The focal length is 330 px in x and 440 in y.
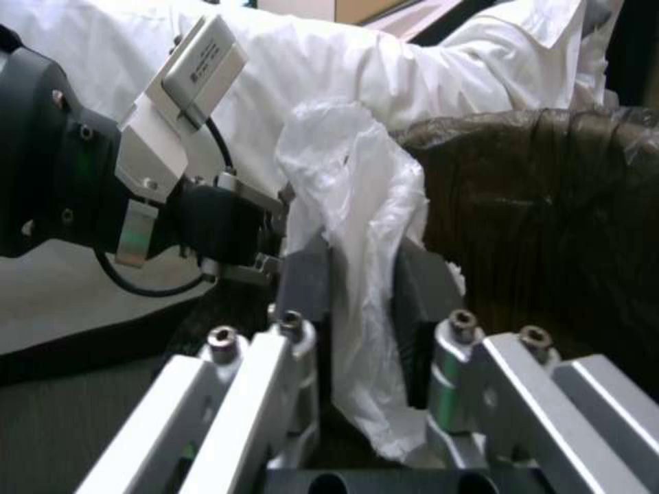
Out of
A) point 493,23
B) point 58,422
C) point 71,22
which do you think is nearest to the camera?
point 71,22

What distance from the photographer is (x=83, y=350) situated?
15.16 inches

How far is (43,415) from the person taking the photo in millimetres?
396

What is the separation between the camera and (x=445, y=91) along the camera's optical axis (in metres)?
0.491

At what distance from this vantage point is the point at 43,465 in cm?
41.0

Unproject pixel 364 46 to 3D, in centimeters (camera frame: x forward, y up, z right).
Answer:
(43.2, 19.1, 4.6)

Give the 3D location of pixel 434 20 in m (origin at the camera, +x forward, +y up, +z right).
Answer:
(0.621, 0.312, 0.199)

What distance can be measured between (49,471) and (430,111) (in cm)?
61.0

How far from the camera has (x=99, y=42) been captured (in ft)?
1.024

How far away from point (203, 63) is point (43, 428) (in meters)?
0.400

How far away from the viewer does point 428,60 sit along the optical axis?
0.486m

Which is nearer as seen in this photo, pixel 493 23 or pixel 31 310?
pixel 31 310

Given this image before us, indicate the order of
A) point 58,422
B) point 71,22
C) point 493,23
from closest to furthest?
1. point 71,22
2. point 58,422
3. point 493,23

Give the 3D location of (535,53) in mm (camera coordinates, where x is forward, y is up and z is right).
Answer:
(530, 227, 332)

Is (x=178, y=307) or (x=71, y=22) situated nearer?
(x=71, y=22)

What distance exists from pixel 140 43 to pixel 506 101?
0.508 metres

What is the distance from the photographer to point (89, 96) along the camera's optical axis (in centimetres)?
31.2

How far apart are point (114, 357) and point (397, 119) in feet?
1.390

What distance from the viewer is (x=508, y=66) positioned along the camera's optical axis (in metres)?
0.529

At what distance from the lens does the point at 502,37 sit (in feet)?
1.734

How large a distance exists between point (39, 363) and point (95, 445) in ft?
0.346

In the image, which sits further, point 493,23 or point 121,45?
point 493,23

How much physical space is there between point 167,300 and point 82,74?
19.9 cm
